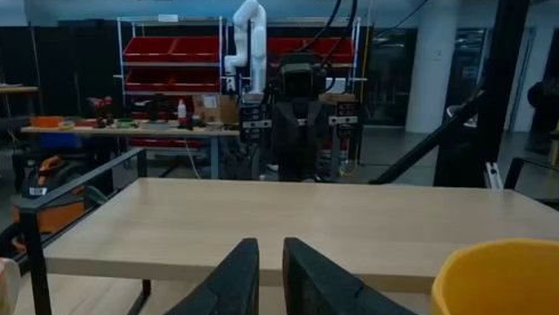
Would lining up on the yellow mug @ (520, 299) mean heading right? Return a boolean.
true

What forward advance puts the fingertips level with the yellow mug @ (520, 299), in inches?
about 1.5 inches

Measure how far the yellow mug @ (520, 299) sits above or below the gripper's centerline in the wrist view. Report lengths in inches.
down by 1.7 inches

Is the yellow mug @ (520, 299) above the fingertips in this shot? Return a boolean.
false

